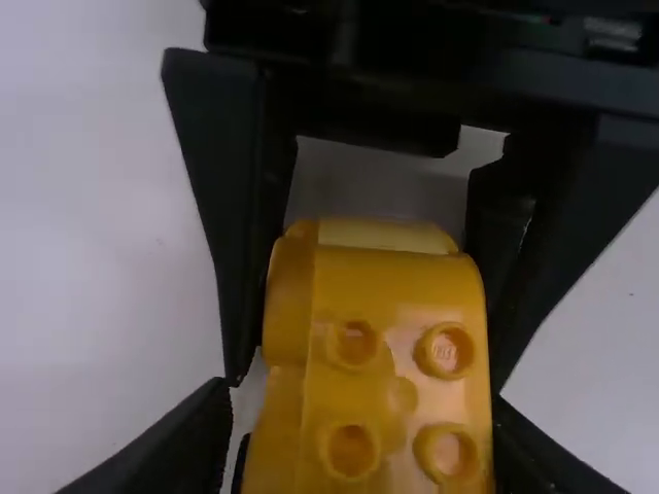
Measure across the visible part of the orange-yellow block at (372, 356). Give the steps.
Actual size ≈ 4.6 cm
Edge pixels: (264, 356), (487, 356)
Size in pixels = 487 - 264 = 223 px
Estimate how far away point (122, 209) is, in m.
0.136
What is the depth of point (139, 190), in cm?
13.8
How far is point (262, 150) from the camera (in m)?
0.081
